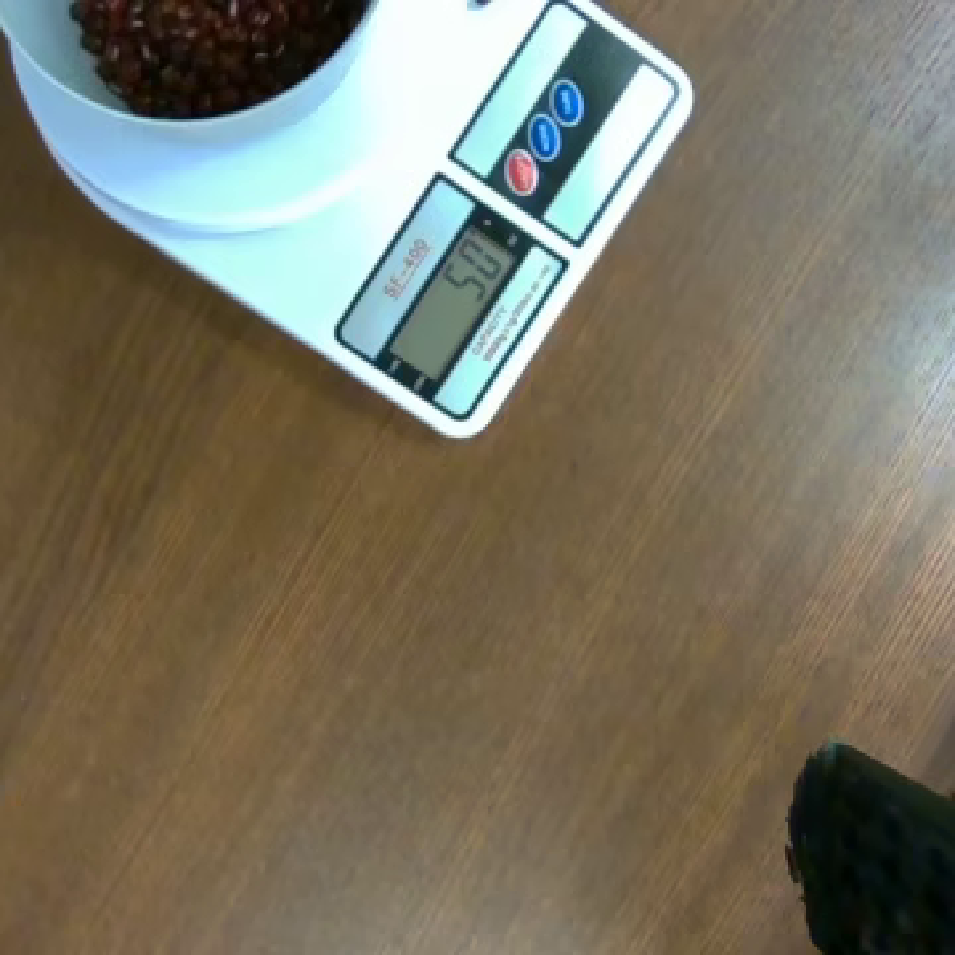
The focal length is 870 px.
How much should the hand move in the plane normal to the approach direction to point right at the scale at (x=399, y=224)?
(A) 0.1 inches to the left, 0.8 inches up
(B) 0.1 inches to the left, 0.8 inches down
(A) 0.1 inches to the left, 0.8 inches up
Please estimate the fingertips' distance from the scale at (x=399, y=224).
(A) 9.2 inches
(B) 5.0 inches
(A) 9.2 inches
